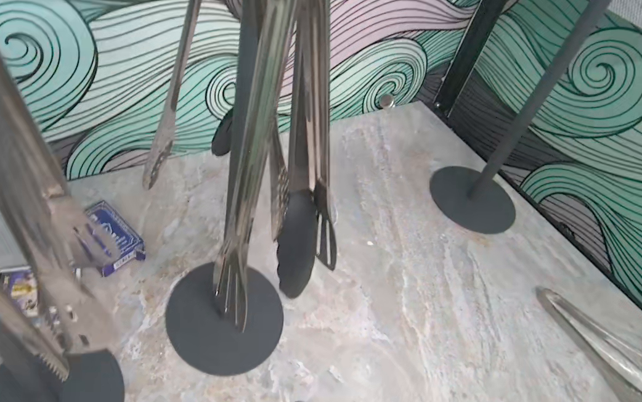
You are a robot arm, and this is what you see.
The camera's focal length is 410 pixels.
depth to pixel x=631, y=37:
65.6 centimeters
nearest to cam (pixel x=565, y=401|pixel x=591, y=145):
pixel x=565, y=401
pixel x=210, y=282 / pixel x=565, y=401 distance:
44.4 centimeters
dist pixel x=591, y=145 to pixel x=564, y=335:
31.3 centimeters
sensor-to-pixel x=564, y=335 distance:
59.1 centimeters
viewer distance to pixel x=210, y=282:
51.5 centimeters
